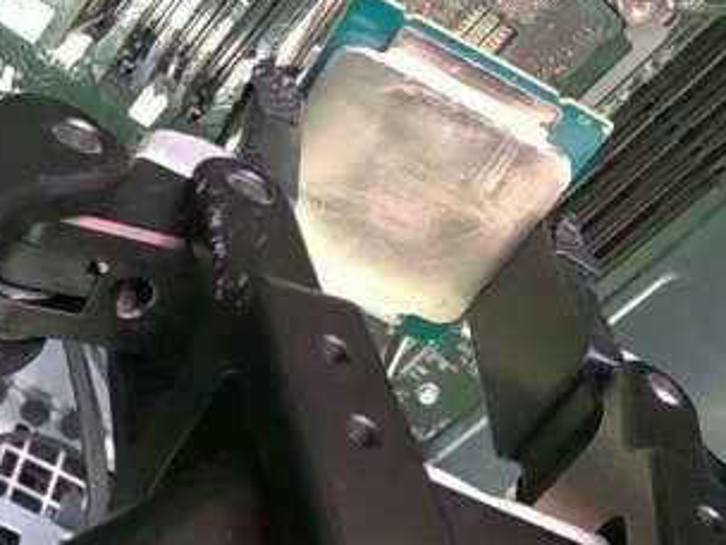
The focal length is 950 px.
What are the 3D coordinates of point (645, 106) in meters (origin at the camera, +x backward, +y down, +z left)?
(-0.254, -0.044, -0.075)

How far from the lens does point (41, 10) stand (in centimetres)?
24.0

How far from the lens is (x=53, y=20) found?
9.50 inches

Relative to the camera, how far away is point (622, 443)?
0.355 feet

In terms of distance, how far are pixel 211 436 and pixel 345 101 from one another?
0.062 meters

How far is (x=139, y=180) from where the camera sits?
11.3cm

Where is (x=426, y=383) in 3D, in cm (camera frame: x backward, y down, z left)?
(-31.5, 3.7, -2.1)

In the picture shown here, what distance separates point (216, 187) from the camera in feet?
0.363

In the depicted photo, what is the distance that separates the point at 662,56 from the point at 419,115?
0.442ft

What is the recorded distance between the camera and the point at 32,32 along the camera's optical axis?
24.3 cm

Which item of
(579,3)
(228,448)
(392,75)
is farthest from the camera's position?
(579,3)

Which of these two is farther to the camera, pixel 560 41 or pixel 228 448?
pixel 560 41

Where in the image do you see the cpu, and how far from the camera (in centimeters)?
[431, 163], 14.4 centimeters

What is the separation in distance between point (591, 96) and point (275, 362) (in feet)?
0.632

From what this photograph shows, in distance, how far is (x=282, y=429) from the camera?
77 mm

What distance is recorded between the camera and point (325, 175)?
14.5 centimetres

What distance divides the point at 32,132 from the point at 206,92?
0.506 feet

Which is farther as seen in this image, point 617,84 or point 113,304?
point 617,84
